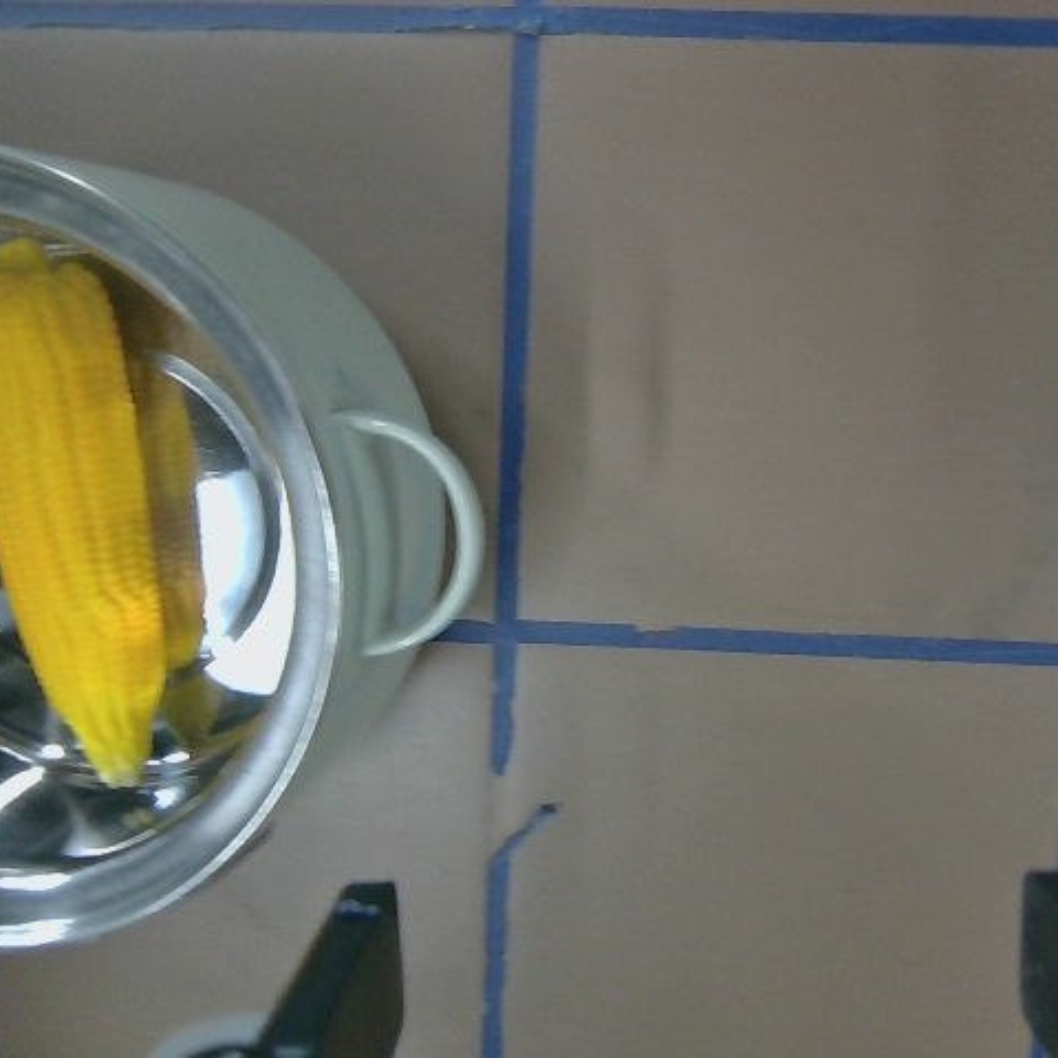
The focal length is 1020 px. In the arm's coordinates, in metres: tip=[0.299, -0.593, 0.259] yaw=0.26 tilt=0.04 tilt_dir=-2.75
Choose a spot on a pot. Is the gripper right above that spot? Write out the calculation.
Pot: pixel (327, 474)
Where the gripper would land: (687, 604)
Offset right in the picture ≈ -0.096 m
Offset up in the picture ≈ 0.063 m
Picture right, in the arm's axes = (cos(yaw), sin(yaw)) = (cos(0.26), sin(0.26)) = (0.966, 0.257)
Picture up, in the arm's axes = (-sin(yaw), cos(yaw)) = (-0.257, 0.966)
Move = offset right * picture right + offset up * picture up = -0.096 * (0.966, 0.257) + 0.063 * (-0.257, 0.966) = (-0.109, 0.036) m
New position = tip + move = (0.299, -0.593) + (-0.109, 0.036) = (0.190, -0.557) m
Length of the move = sqrt((-0.109)^2 + 0.036^2) = 0.115 m
Lined up (within 0.02 m)? 0.115 >= 0.02, so no
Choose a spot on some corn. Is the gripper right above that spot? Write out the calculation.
Corn: pixel (34, 331)
Where the gripper would land: (687, 604)
Offset right in the picture ≈ -0.200 m
Offset up in the picture ≈ 0.108 m
Picture right, in the arm's axes = (cos(yaw), sin(yaw)) = (cos(0.26), sin(0.26)) = (0.966, 0.257)
Picture up, in the arm's axes = (-sin(yaw), cos(yaw)) = (-0.257, 0.966)
Move = offset right * picture right + offset up * picture up = -0.200 * (0.966, 0.257) + 0.108 * (-0.257, 0.966) = (-0.221, 0.053) m
New position = tip + move = (0.299, -0.593) + (-0.221, 0.053) = (0.078, -0.540) m
Length of the move = sqrt((-0.221)^2 + 0.053^2) = 0.227 m
Lined up (within 0.02 m)? 0.227 >= 0.02, so no
